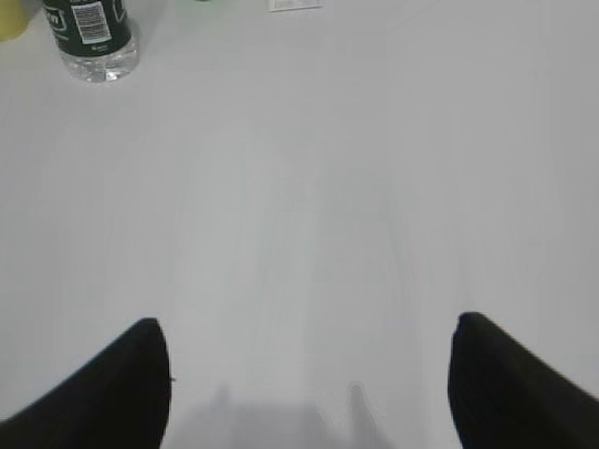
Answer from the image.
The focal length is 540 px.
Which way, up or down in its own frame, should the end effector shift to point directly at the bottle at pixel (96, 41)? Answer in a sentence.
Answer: In gripper coordinates, the vertical direction toward the bottle at pixel (96, 41) is up.
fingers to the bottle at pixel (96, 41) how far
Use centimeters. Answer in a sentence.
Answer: The bottle at pixel (96, 41) lies roughly 36.1 cm from the fingertips.
